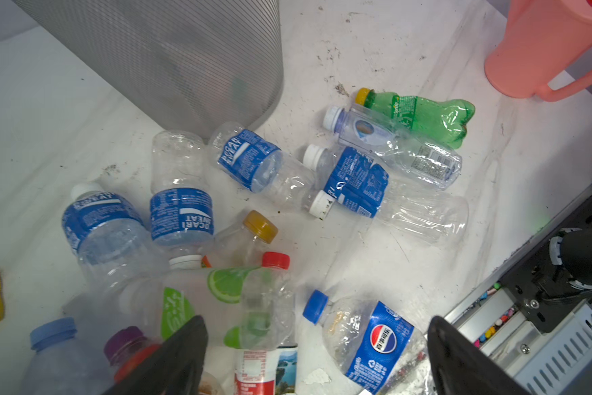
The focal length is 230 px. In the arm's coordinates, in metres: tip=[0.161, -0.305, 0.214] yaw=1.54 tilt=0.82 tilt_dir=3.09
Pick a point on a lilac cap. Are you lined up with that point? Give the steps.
Lilac cap: pixel (132, 333)
Going straight down, the gripper lands at: (313, 305)
Gap right in the picture ≈ -0.189 m
Gap up in the picture ≈ -0.025 m
Picture right, in the arm's axes = (cos(yaw), sin(yaw)) = (cos(1.54), sin(1.54)) = (0.031, 1.000)
Picture up, in the arm's axes = (-sin(yaw), cos(yaw)) = (-1.000, 0.031)
Move = gap right × picture right + gap up × picture up = -0.189 × (0.031, 1.000) + (-0.025) × (-1.000, 0.031) = (0.019, -0.190) m
Goal = tip + move = (0.161, -0.305) + (0.019, -0.190) = (0.180, -0.495) m
Distance to move = √(0.019² + (-0.190)²) = 0.191 m
Lined up (within 0.02 m)? 0.191 ≥ 0.02, so no
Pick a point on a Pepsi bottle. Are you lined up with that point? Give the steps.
Pepsi bottle: pixel (375, 346)
Going straight down, the gripper lands at: (313, 305)
Gap right in the picture ≈ 0.067 m
Gap up in the picture ≈ -0.038 m
Picture right, in the arm's axes = (cos(yaw), sin(yaw)) = (cos(1.54), sin(1.54)) = (0.031, 1.000)
Picture up, in the arm's axes = (-sin(yaw), cos(yaw)) = (-1.000, 0.031)
Move = gap right × picture right + gap up × picture up = 0.067 × (0.031, 1.000) + (-0.038) × (-1.000, 0.031) = (0.040, 0.066) m
Goal = tip + move = (0.161, -0.305) + (0.040, 0.066) = (0.201, -0.239) m
Distance to move = √(0.040² + 0.066²) = 0.077 m
Lined up (within 0.02 m)? 0.077 ≥ 0.02, so no
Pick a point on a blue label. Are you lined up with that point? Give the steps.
Blue label: pixel (389, 331)
Going straight down, the gripper lands at: (313, 305)
Gap right in the picture ≈ 0.081 m
Gap up in the picture ≈ -0.024 m
Picture right, in the arm's axes = (cos(yaw), sin(yaw)) = (cos(1.54), sin(1.54)) = (0.031, 1.000)
Picture up, in the arm's axes = (-sin(yaw), cos(yaw)) = (-1.000, 0.031)
Move = gap right × picture right + gap up × picture up = 0.081 × (0.031, 1.000) + (-0.024) × (-1.000, 0.031) = (0.027, 0.080) m
Goal = tip + move = (0.161, -0.305) + (0.027, 0.080) = (0.188, -0.225) m
Distance to move = √(0.027² + 0.080²) = 0.084 m
Lined up (within 0.02 m)? 0.084 ≥ 0.02, so no
